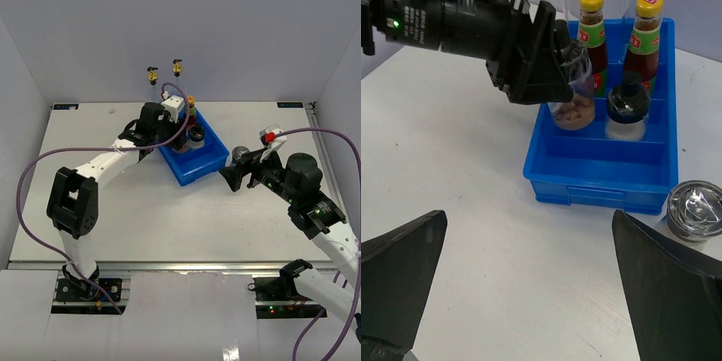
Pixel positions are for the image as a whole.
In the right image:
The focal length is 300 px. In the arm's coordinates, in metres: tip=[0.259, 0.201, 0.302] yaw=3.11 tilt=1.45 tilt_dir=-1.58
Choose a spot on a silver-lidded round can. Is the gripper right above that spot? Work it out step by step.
Silver-lidded round can: pixel (698, 211)
Spot straight below the gripper: (571, 311)
Error right in the image ~ 0.139 m
Error up in the image ~ 0.067 m
Image right, in the arm's axes = (cos(yaw), sin(yaw)) = (cos(3.11), sin(3.11)) = (-1.000, 0.032)
Image up, in the arm's axes = (-sin(yaw), cos(yaw)) = (-0.032, -1.000)
Move = error right * image right + error up * image up = 0.139 * (-1.000, 0.032) + 0.067 * (-0.032, -1.000) = (-0.141, -0.063) m
New position = tip + move = (0.259, 0.201) + (-0.141, -0.063) = (0.118, 0.138) m
Length of the move = sqrt((-0.141)**2 + (-0.063)**2) = 0.154 m
Lined up (within 0.02 m)? 0.154 >= 0.02, so no
